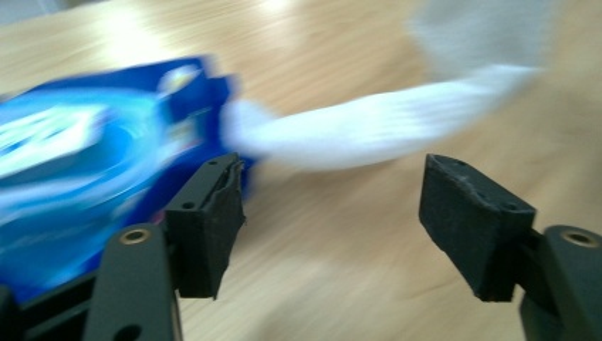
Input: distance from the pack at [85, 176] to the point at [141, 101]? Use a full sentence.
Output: distance from the pack at [85, 176] to the point at [141, 101] is roughly 60mm
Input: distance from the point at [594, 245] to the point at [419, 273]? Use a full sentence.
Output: distance from the point at [594, 245] to the point at [419, 273] is roughly 91mm
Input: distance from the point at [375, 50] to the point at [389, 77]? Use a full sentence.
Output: distance from the point at [375, 50] to the point at [389, 77] is roughly 46mm
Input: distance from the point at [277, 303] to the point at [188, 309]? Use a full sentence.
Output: distance from the point at [277, 303] to the point at [188, 309] is roughly 40mm
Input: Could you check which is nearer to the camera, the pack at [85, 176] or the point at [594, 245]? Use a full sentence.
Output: In this photo, of the pack at [85, 176] and the point at [594, 245], the one closer to the camera is the point at [594, 245].
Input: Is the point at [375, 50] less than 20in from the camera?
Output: yes
